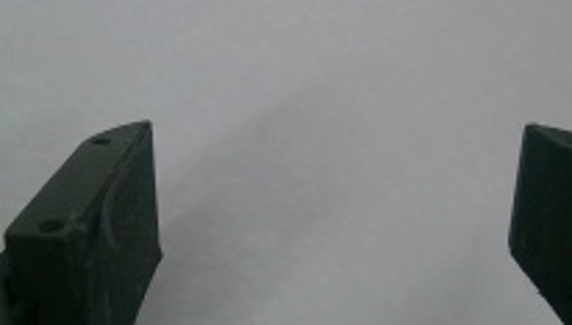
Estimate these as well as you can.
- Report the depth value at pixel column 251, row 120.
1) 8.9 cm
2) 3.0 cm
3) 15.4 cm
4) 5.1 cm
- 3
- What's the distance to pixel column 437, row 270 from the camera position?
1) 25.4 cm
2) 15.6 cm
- 2
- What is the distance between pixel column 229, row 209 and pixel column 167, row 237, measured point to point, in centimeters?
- 1.6 cm
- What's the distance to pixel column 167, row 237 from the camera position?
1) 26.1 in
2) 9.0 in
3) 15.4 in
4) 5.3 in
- 4
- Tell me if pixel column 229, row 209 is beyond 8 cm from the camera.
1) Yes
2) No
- 1
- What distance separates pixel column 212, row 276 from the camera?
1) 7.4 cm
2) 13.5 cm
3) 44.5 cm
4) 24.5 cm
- 2
